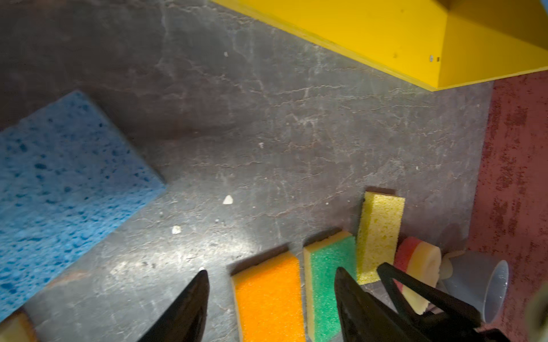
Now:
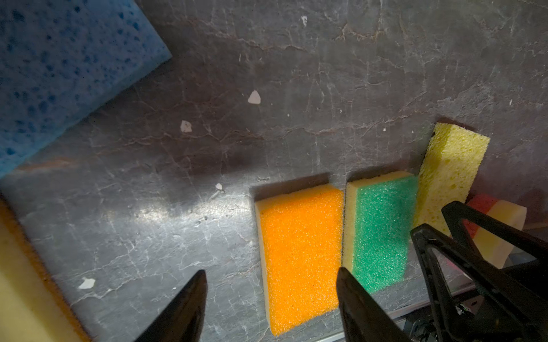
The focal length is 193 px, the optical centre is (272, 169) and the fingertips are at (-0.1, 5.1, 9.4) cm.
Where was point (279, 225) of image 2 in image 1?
[251, 295]
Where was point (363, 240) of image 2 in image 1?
[319, 293]
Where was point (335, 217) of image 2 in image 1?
[294, 280]
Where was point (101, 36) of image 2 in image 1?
[122, 190]
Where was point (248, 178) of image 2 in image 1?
[225, 259]
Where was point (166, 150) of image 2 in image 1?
[161, 249]
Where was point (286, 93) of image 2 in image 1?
[251, 193]
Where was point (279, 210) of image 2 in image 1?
[249, 283]
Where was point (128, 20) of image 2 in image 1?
[141, 177]
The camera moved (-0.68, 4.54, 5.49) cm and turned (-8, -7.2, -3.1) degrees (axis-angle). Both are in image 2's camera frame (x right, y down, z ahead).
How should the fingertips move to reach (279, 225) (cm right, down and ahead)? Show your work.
In image 1: (251, 295)
Lens distortion: small, but non-square pixels can throw off triangulation
Estimated depth ≈ 14.1 cm
Right of the camera ≈ 0.6 cm
Down from the camera ≈ 3.8 cm
Offset = (right, down, depth) - fingertips = (0.6, 3.8, 14.1) - (-0.1, 5.1, 9.4) = (0.7, -1.3, 4.7) cm
Between the fingers? no
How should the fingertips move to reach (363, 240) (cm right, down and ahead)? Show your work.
In image 1: (319, 293)
Lens distortion: small
Without the rotation = (319, 293) rotated by (8, 7.2, 3.1) degrees = (335, 264)
Disparity in x = 335 - 363 = -28 px
Pixels from centre = 335 - 272 = 63 px
Depth = (focal length · move right - pixels from centre · move ahead) / disparity = (193 · (-0.68) - 63 · 5.49) / (-28) = (-131.24 - 345.87) / (-28) = -477.11 / (-28) = 17.0 cm
Right of the camera ≈ 8.1 cm
Down from the camera ≈ 5.9 cm
Offset = (right, down, depth) - fingertips = (8.1, 5.9, 17.0) - (-0.1, 5.1, 9.4) = (8.2, 0.8, 7.6) cm
Between the fingers? no
